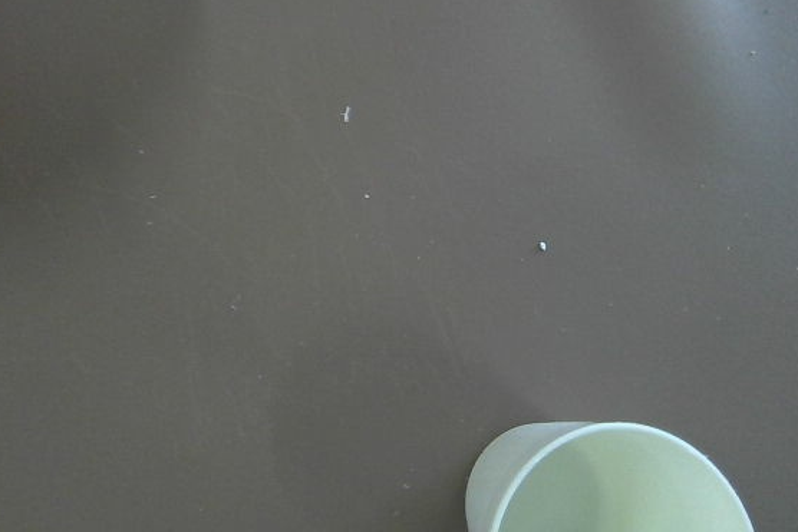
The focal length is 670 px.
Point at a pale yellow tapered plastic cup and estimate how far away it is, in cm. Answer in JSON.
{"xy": [610, 488], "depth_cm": 23.4}
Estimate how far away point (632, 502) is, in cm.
23.0
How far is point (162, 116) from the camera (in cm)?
26.4
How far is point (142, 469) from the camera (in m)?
0.235
